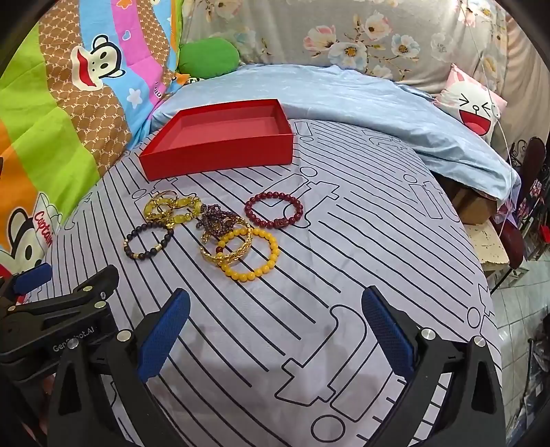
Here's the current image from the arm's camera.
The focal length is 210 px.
Straight-line distance, pixel (228, 363) to the light blue blanket seen at (361, 103): 65 cm.
In the real scene, pixel (212, 259) and pixel (159, 292) are separated by 7 cm, point to point.
The scene depth at the empty red box seen at (220, 155) is 29 cm.
From pixel (223, 278) to the empty red box seen at (220, 155) it is 18 cm.
The light blue blanket seen at (361, 103) is more remote from the camera than pixel (228, 363) by 35 cm.
